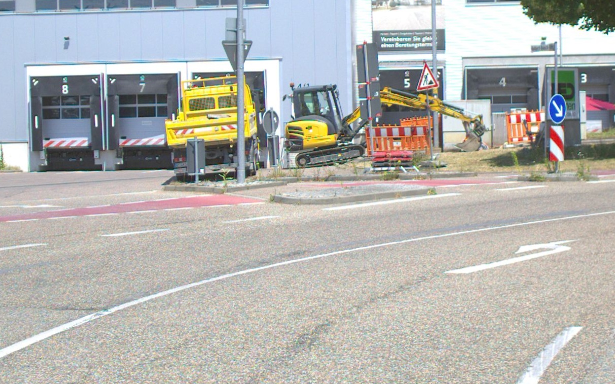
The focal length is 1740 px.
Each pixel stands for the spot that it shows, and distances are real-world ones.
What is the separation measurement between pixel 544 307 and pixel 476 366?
3.51 m

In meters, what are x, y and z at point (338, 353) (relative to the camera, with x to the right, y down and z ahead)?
(0.20, 1.05, 11.45)

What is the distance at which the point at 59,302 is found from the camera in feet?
48.1

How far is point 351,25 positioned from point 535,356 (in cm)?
6856

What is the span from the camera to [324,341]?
1214 cm

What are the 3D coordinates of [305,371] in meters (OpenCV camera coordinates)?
(-0.01, 1.09, 10.64)

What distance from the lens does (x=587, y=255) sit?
1918 centimetres

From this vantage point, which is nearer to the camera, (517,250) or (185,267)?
(185,267)

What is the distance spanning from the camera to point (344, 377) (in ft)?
33.9

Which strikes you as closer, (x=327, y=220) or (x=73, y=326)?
(x=73, y=326)

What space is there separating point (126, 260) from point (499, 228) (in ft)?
21.9

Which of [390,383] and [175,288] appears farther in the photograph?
[175,288]

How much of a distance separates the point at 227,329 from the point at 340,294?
262cm

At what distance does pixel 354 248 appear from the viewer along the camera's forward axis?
66.8 ft

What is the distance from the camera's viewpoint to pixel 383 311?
13925 mm

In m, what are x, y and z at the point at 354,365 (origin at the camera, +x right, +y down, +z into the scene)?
(0.29, 1.08, 10.89)

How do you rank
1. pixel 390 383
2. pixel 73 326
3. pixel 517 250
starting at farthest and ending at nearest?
pixel 517 250, pixel 73 326, pixel 390 383

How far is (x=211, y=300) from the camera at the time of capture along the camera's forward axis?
48.4ft

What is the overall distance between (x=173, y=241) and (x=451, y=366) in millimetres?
10954

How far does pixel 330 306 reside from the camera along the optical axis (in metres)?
14.3

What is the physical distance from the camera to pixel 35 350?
38.7ft

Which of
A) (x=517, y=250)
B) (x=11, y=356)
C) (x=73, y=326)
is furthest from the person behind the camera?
(x=517, y=250)

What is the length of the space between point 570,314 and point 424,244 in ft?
24.3
